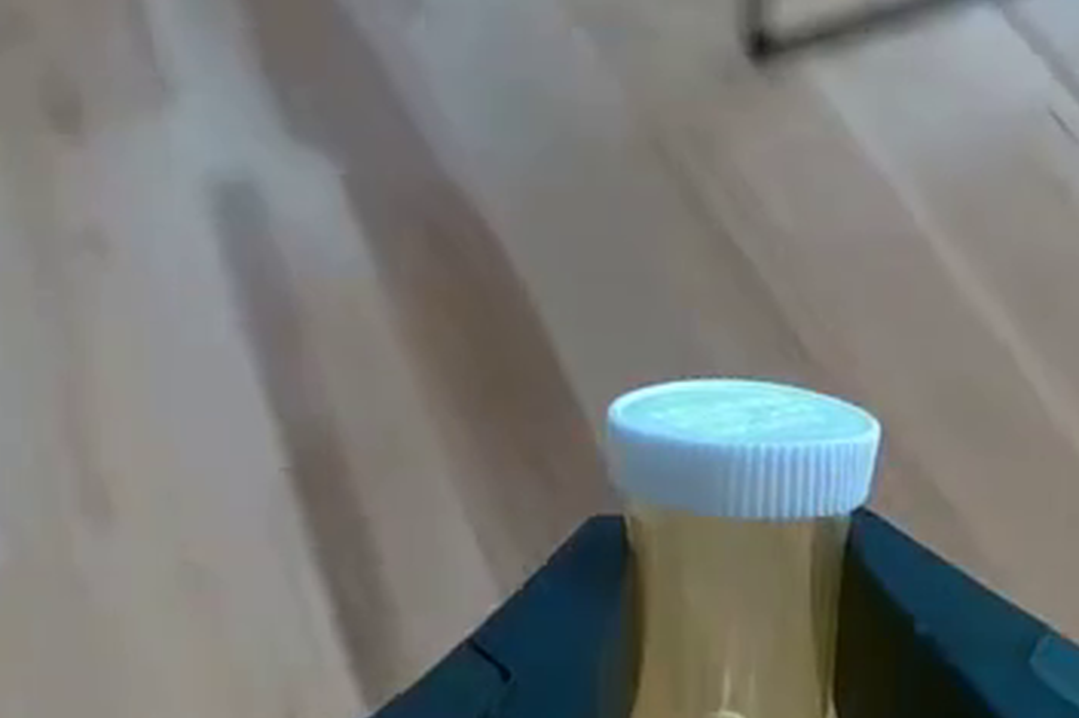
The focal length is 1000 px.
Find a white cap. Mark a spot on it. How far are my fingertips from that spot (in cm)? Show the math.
Where the fingertips would meet: at (738, 552), depth ≈ 10.9 cm
White cap: at (732, 447), depth ≈ 9.0 cm
Ahead = object depth − fingertip depth = 9.0 − 10.9 = -1.9 cm
Right of the fingertips ≈ -0.2 cm
Down from the fingertips ≈ -1.3 cm
Distance = √(ahead² + right² + down²) = √((-1.9)² + (-0.2)² + (-1.3)²) = 2.3 cm
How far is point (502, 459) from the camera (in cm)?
29.6
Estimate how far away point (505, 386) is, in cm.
30.8
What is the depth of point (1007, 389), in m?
0.31
